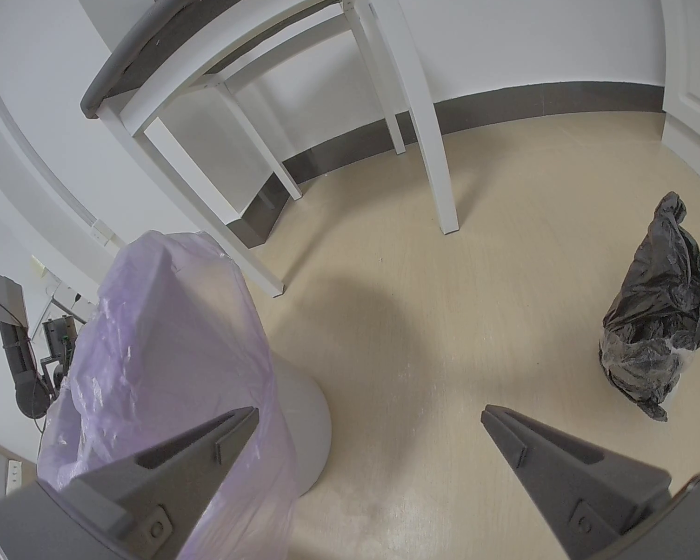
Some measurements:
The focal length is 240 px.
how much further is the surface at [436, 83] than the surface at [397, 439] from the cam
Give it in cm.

26.9 centimetres.

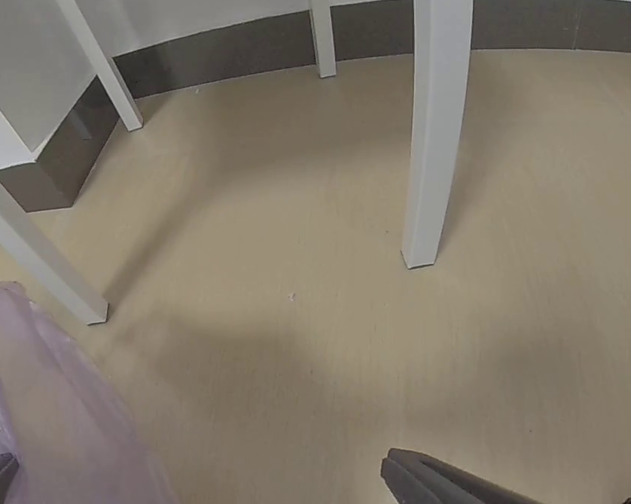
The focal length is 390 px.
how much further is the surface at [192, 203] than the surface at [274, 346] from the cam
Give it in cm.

12.2 centimetres.

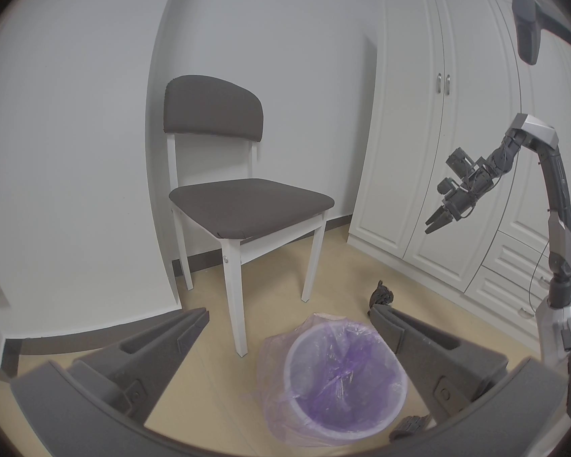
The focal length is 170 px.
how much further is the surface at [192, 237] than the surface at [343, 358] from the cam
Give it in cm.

39.3 centimetres.

